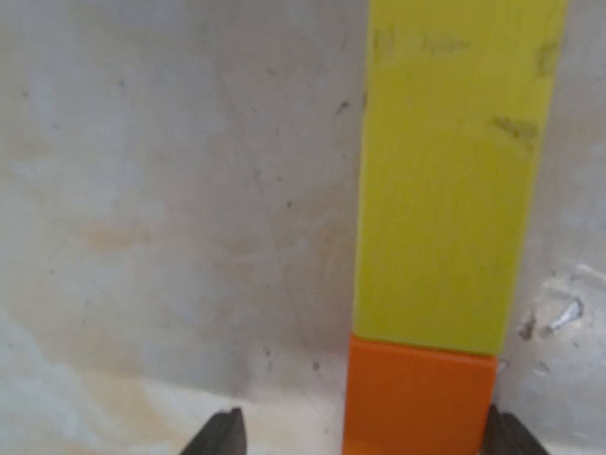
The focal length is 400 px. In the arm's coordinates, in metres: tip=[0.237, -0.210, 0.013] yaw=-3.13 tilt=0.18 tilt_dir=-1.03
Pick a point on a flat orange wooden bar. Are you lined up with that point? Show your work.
Flat orange wooden bar: pixel (415, 415)
Going straight down, the gripper lands at: (351, 425)
Gap right in the image ≈ 0.014 m
Gap up in the image ≈ 0.015 m
Image right, in the arm's axes = (cos(yaw), sin(yaw)) = (cos(-3.13), sin(-3.13)) = (-1.000, -0.012)
Image up, in the arm's axes = (-sin(yaw), cos(yaw)) = (0.012, -1.000)
Move = gap right × image right + gap up × image up = 0.014 × (-1.000, -0.012) + 0.015 × (0.012, -1.000) = (-0.014, -0.015) m
Target = tip + move = (0.237, -0.210) + (-0.014, -0.015) = (0.223, -0.225) m
Distance to move = √((-0.014)² + (-0.015)²) = 0.021 m
Lined up (within 0.02 m)? 0.021 ≥ 0.02, so no
